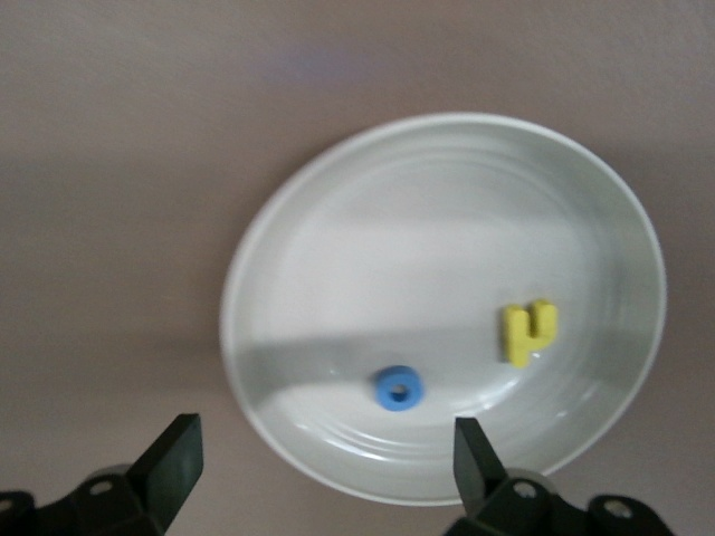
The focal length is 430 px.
At what distance from the camera does pixel <78, 273> appear? Answer in millimeters. Answer in a sentence.
Answer:
I'd estimate 205 mm.
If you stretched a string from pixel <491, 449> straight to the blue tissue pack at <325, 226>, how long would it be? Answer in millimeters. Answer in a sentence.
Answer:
I can't answer that: there isn't a blue tissue pack in the photo.
From where this photo was taken, how far away is the beige plate at <335, 223>? Answer in millimeters. Answer in a sentence.
Answer:
The beige plate at <335, 223> sits about 195 mm away.
